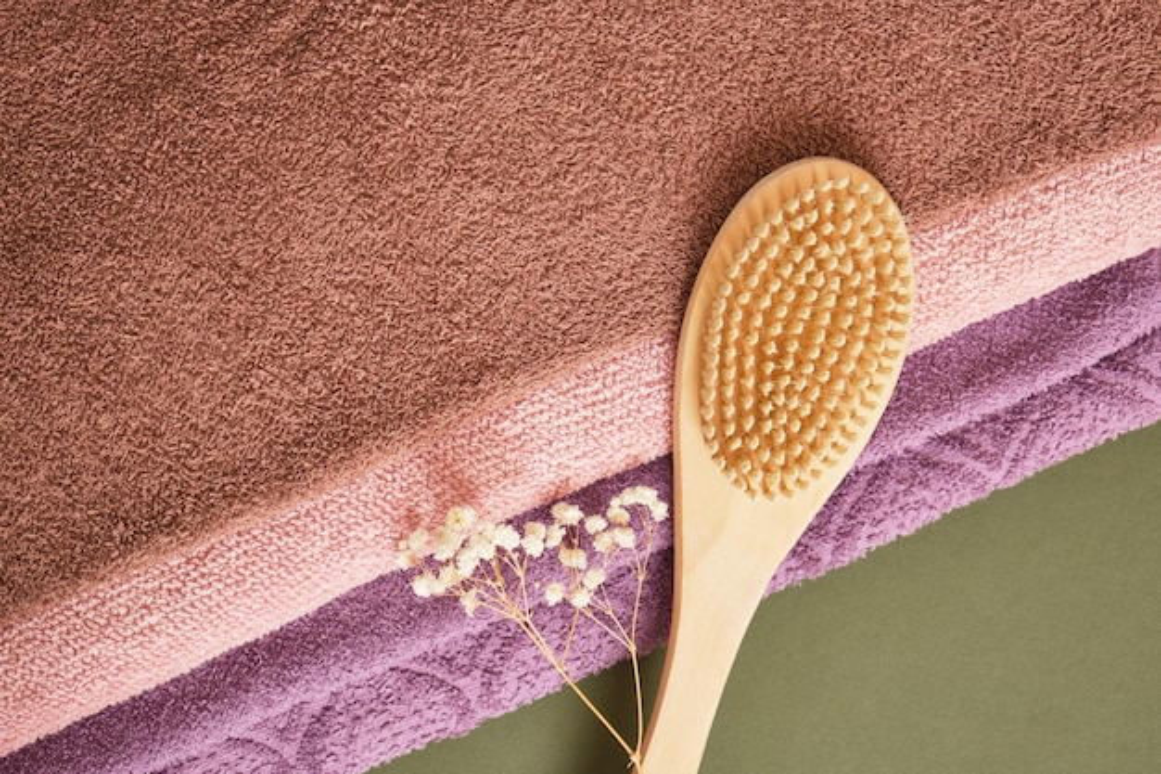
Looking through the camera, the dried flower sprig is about 510 millimeters away.
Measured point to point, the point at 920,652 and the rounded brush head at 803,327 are 143 millimeters apart.
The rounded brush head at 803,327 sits 499 millimeters from the camera.
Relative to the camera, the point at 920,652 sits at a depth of 568 millimeters.
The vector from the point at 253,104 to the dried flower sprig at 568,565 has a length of 174 millimeters.
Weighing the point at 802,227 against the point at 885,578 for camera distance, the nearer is the point at 802,227.
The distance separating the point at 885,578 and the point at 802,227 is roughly 146 millimeters.
